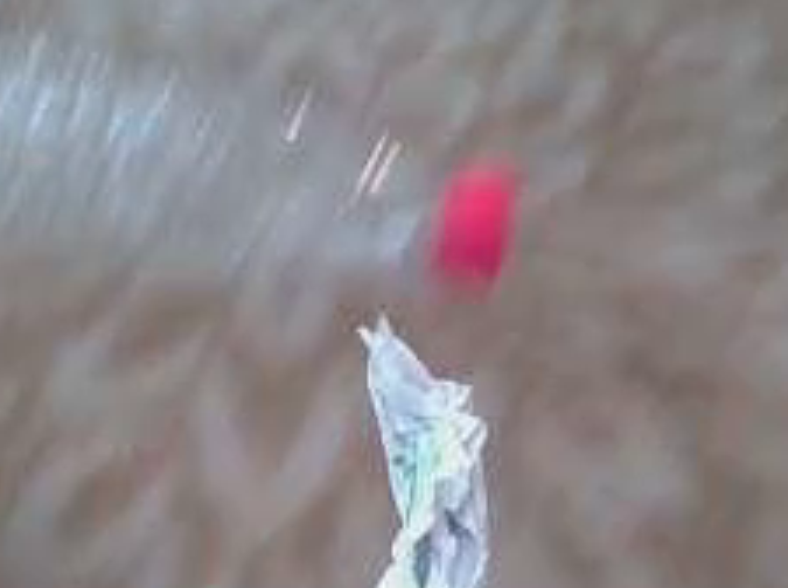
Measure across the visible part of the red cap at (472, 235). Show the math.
Actual size: about 3.5 cm
Edge pixels: (463, 285), (487, 164)
Apparent size = sqrt((487 - 463)^2 + (285 - 164)^2) = 123 px
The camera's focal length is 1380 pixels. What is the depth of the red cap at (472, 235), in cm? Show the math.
Depth = focal length * actual size / apparent size = 1380 * 3.5 / 123 = 39.3 cm
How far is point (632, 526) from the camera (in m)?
0.349
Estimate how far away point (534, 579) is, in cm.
33.3
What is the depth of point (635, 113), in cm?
50.2
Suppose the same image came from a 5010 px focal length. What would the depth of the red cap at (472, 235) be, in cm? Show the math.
Depth = focal length * actual size / apparent size = 5010 * 3.5 / 123 = 142.6 cm
